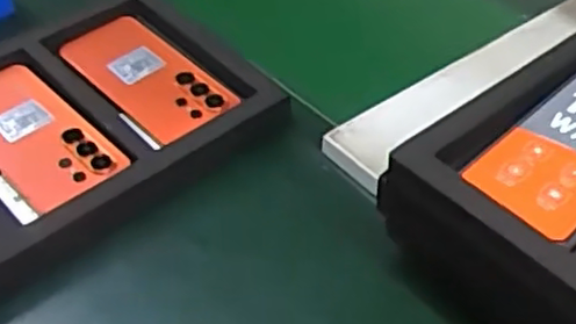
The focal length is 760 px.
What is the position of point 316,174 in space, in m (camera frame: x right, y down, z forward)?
(0.023, 0.010, 0.605)

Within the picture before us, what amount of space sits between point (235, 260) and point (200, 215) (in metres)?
0.048

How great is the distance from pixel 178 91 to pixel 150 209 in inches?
4.84

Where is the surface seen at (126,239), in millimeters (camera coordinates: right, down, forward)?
(-118, 57, 562)

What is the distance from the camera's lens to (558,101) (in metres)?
0.508

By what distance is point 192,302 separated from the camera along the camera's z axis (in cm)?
53.2

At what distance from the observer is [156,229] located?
56.8 centimetres

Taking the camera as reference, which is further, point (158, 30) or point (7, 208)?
point (158, 30)

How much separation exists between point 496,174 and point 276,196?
0.189 metres

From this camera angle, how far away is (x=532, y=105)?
0.504 m

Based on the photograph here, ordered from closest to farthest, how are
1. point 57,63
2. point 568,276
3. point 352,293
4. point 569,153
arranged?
point 568,276 → point 569,153 → point 352,293 → point 57,63

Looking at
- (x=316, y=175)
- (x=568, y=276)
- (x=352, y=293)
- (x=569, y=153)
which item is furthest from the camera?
(x=316, y=175)

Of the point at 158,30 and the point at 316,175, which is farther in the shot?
the point at 158,30

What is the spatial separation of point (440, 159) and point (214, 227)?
0.195m

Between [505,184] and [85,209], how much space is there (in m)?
0.299

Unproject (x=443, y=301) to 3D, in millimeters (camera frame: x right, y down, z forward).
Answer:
(107, 96, 514)

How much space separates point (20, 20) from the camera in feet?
2.490

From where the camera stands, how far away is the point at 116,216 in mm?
564

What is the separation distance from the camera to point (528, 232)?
411 millimetres

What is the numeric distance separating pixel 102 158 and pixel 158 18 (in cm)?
18.4

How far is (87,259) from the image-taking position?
1.804 feet

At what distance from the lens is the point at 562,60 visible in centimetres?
53.1

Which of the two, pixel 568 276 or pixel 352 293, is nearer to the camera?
pixel 568 276
